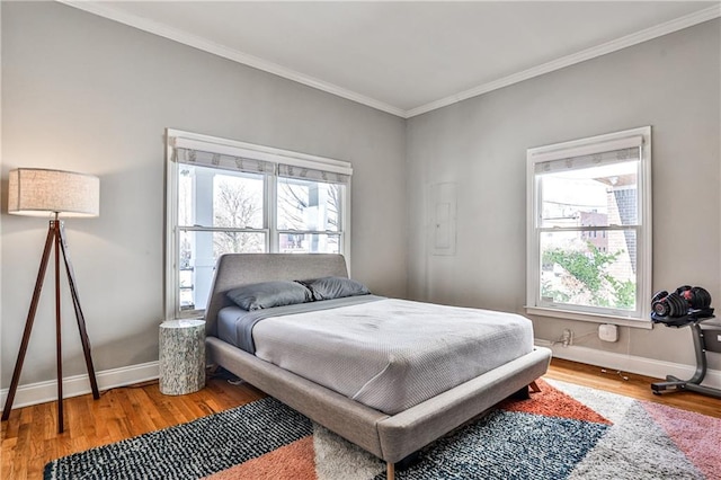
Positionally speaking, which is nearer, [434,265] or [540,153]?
[540,153]

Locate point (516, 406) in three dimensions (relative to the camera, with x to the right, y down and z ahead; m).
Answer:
(1.04, 1.11, 2.59)

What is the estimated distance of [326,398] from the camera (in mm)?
2020

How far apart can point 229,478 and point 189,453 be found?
1.15 ft

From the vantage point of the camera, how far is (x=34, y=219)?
2684mm

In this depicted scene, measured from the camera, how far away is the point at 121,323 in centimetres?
303

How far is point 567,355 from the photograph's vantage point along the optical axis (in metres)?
3.74

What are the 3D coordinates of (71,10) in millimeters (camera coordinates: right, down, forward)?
(-2103, -1668, 2834)

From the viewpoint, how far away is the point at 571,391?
288 cm

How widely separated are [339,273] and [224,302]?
4.19 ft

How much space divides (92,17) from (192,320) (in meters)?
2.41

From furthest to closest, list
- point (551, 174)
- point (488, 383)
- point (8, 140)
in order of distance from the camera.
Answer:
point (551, 174) > point (8, 140) > point (488, 383)

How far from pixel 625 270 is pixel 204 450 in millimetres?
3524

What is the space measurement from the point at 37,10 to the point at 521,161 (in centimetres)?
423

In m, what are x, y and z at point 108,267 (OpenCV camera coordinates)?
(-1.92, 0.21, 2.96)

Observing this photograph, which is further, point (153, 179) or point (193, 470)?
point (153, 179)

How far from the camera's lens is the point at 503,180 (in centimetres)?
423

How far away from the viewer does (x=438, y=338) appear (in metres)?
2.17

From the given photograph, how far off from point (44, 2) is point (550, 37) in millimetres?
3907

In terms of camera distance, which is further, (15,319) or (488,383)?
(15,319)

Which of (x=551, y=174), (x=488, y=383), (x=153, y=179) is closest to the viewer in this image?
(x=488, y=383)

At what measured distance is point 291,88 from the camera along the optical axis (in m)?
4.07

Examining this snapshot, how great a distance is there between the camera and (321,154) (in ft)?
14.2
